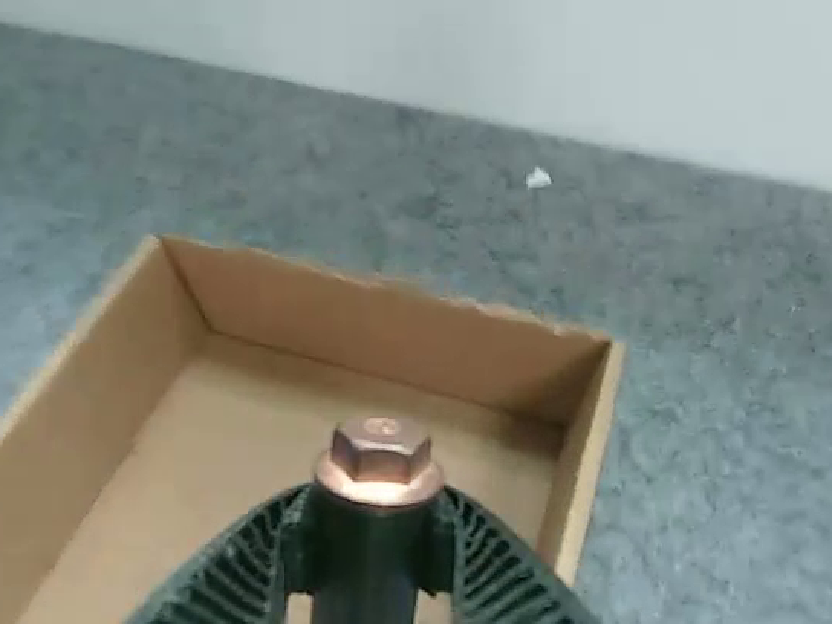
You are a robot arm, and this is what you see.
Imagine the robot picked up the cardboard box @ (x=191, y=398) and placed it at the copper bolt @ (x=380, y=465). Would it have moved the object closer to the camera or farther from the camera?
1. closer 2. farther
1. closer
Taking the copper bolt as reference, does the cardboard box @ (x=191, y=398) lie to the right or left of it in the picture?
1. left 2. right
1. left
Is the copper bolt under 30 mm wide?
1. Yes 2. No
1. Yes
